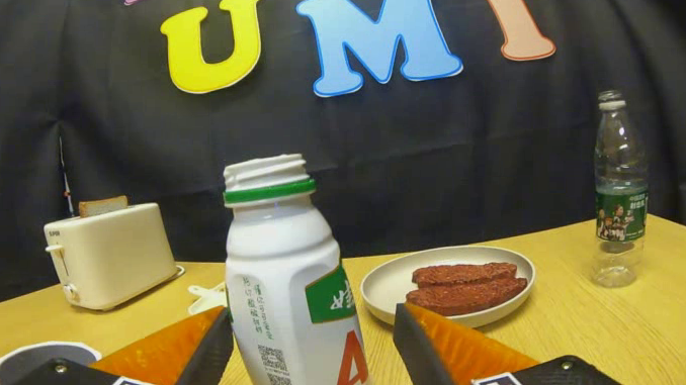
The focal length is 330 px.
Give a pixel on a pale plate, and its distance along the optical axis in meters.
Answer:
[396,280], 0.352 meters

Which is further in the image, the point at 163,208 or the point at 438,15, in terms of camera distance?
the point at 163,208

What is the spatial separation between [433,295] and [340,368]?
0.632 ft

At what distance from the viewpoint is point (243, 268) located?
0.361 ft

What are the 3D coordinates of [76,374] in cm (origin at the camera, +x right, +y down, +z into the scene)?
(-7.7, 6.5, 5.9)

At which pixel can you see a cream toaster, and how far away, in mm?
(110, 253), 389 mm

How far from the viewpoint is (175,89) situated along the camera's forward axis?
2.088 ft

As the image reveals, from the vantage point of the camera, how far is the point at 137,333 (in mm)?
287

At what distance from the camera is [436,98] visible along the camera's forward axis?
0.571 m

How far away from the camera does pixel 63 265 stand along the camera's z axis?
0.348 meters

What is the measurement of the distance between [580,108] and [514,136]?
0.184 meters

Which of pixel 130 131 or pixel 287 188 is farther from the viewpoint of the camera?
pixel 130 131

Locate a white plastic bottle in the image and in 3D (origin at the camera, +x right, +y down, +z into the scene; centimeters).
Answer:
(296,310), at (-1.5, 4.7, 10.7)

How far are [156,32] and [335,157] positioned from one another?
1.884 feet

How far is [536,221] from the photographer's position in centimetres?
57.1

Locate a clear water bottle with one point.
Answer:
(619, 189)

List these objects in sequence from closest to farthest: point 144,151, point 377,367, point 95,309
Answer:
point 377,367
point 95,309
point 144,151

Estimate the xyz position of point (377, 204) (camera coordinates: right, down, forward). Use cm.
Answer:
(6.4, 2.6, 60.7)

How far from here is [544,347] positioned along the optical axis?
0.187 m

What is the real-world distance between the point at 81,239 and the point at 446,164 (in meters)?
0.610

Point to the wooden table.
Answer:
(671, 330)

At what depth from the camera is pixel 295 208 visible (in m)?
0.115
